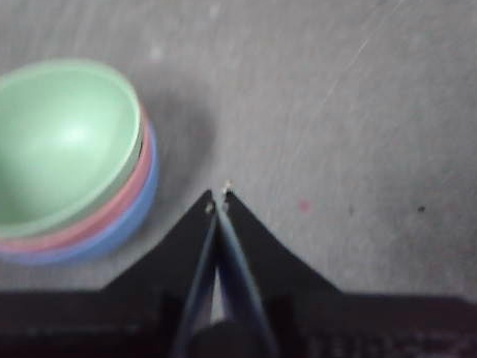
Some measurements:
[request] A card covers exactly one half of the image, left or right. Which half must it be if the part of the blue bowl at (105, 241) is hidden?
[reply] left
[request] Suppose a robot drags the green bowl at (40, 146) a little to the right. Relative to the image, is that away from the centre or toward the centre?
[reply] toward the centre
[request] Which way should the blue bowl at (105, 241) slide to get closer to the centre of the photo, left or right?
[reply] right
